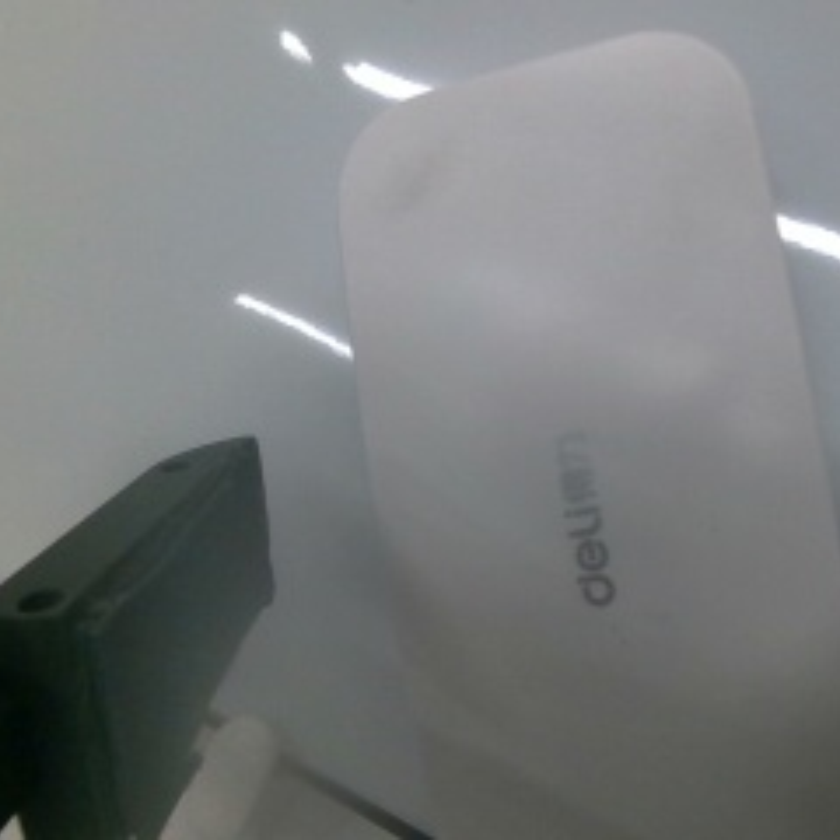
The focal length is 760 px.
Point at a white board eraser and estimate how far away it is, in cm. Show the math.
Location: (603, 502)
Opposite edges: (379, 507), (813, 426)
Size in pixels = sqrt((813 - 379)**2 + (507 - 426)**2) = 441 px
Physical size ~ 7.0 cm
Depth = focal length * physical size / size in pixels = 760 * 7.0 / 441 = 12.1 cm
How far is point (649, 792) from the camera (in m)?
0.12
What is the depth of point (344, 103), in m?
0.14
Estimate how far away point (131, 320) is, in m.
0.15
